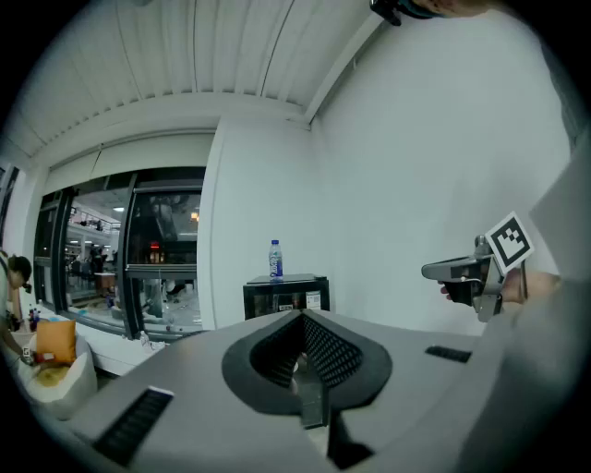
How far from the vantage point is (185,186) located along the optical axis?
3.631 ft

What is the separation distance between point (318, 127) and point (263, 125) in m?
0.594

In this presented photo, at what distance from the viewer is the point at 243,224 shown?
1.008 m

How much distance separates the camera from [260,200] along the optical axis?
1.084 meters

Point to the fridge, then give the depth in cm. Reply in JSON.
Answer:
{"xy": [283, 294], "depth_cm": 57.0}

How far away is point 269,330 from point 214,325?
1075 millimetres

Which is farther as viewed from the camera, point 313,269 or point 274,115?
point 274,115

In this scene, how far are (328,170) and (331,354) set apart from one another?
1.336 metres

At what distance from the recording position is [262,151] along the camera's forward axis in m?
1.173

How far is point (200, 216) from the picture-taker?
89.9cm

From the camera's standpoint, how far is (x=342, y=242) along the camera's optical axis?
3.493 feet

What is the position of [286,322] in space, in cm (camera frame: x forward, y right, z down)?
(8.4, -0.7, 5.7)

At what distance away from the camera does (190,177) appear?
1.153 metres

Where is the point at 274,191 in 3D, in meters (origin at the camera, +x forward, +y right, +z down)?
(1.137, -0.194, -0.388)

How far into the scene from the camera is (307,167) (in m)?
1.292

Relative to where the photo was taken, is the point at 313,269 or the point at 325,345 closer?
the point at 325,345

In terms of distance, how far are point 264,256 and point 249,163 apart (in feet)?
2.673

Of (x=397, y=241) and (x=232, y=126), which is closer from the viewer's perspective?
(x=397, y=241)
